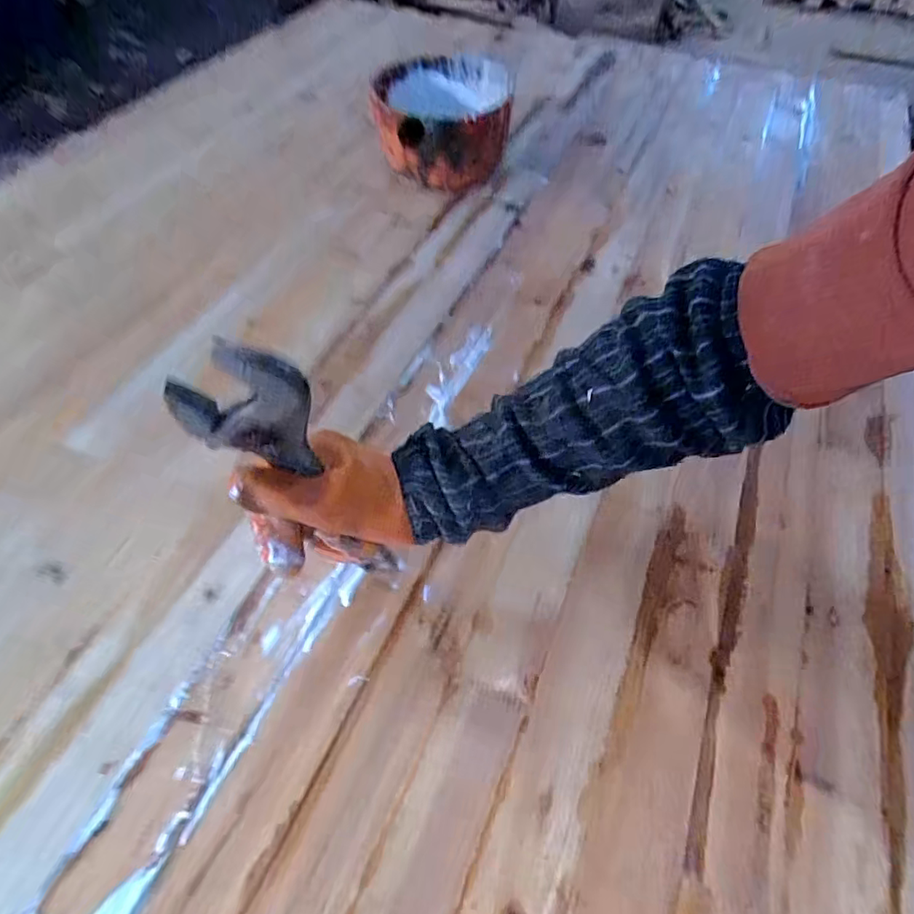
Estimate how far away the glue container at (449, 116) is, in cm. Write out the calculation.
Edge pixels: (369, 103), (512, 103)
Actual span ≈ 20.6 cm
Span in pixels = 512 - 369 = 143 px
Focal length ≈ 550 px
Depth = focal length * actual span / span in pixels = 550 * 20.6 / 143 = 79.2 cm
